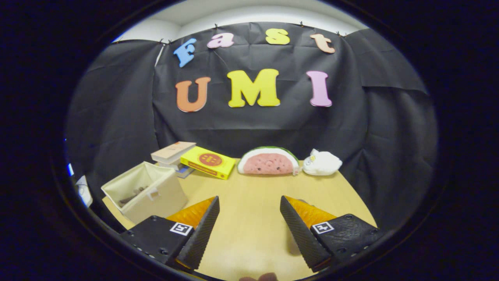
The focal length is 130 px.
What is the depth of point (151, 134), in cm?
86.7
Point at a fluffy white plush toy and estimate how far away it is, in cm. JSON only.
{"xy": [323, 162], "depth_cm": 52.5}
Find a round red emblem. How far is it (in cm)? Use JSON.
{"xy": [208, 162], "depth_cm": 59.3}
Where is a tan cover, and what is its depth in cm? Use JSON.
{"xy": [173, 152], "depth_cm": 62.1}
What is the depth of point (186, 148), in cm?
69.3
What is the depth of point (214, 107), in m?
0.865
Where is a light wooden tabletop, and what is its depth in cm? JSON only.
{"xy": [253, 218], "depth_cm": 32.2}
